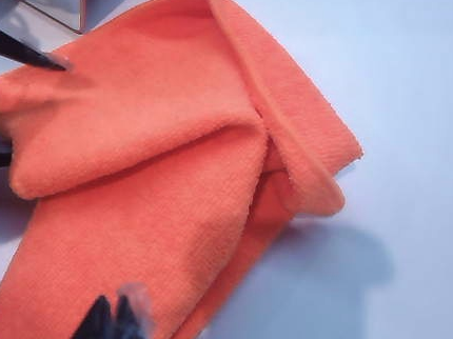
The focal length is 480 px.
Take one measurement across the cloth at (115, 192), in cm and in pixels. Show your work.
Actual size ≈ 16.7 cm
Endpoints: (4, 73), (221, 305)
Apparent size = √((221 − 4)² + (305 − 73)²) = 318 px
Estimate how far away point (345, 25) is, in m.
0.282
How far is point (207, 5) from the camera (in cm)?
24.1
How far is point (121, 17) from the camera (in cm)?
27.0
